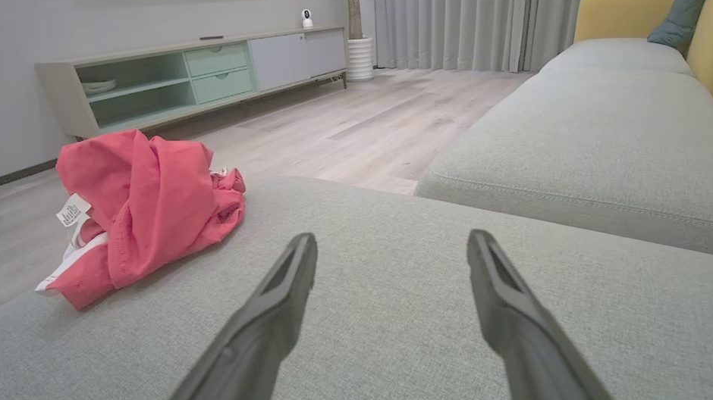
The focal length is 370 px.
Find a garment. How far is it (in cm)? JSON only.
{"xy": [136, 214], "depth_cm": 36.9}
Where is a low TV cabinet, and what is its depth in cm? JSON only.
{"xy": [196, 73], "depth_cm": 210.5}
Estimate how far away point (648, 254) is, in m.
0.36
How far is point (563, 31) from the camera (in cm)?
323.1
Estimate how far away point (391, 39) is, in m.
4.03
